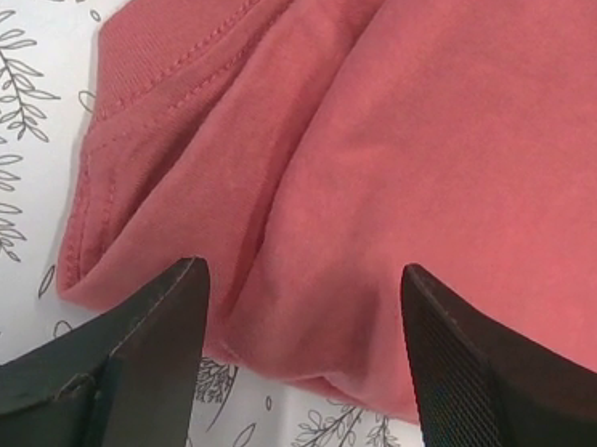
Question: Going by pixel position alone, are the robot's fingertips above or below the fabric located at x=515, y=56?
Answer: below

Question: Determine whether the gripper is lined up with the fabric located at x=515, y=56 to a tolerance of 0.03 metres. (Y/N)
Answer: N

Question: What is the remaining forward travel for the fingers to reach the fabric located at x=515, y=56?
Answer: about 49 millimetres

